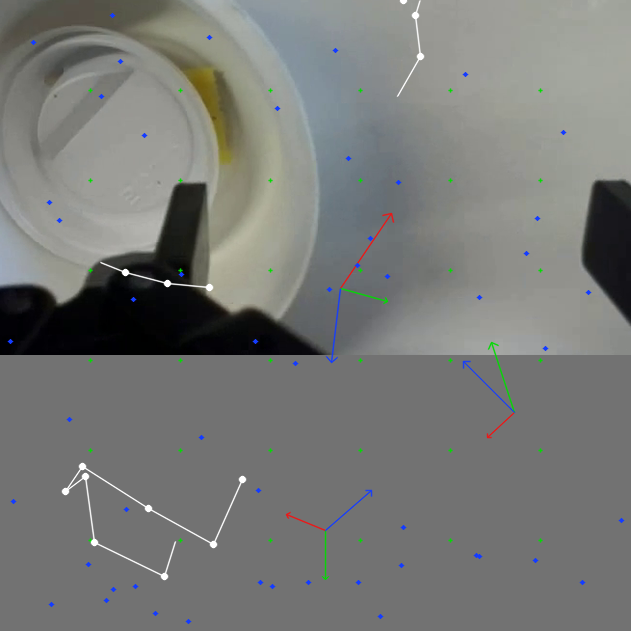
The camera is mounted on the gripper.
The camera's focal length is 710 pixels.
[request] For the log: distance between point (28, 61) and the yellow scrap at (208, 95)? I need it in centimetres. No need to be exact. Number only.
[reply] 7
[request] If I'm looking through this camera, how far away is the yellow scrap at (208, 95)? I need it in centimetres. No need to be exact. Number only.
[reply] 26
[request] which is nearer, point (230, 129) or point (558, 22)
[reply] point (558, 22)
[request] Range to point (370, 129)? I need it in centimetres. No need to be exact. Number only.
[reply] 25
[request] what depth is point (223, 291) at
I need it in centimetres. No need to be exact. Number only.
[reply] 27
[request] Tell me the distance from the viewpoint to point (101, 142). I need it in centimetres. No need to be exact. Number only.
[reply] 28
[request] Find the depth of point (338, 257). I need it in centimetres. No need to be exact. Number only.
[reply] 28
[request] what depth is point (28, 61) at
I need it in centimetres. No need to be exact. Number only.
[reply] 26
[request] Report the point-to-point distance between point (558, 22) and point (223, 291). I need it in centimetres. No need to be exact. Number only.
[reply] 15
